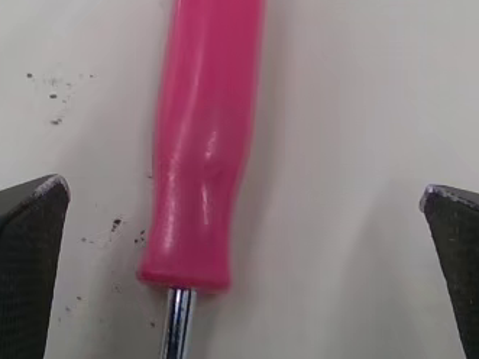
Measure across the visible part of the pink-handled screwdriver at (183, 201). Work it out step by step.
Real size ≈ 1.5 cm
Endpoints: (154, 198), (232, 207)
Size in the image = √((232 − 154)² + (207 − 198)²) = 79 px
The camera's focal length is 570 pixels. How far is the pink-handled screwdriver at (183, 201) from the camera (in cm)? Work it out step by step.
Depth = focal length × real size ÷ size in the image = 570 × 1.5 ÷ 79 = 10.8 cm
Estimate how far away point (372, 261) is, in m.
0.118
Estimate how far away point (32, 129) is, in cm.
13.1
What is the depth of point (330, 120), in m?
0.130
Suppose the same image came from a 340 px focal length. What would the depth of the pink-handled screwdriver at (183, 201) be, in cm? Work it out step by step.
Depth = focal length × real size ÷ size in the image = 340 × 1.5 ÷ 79 = 6.5 cm
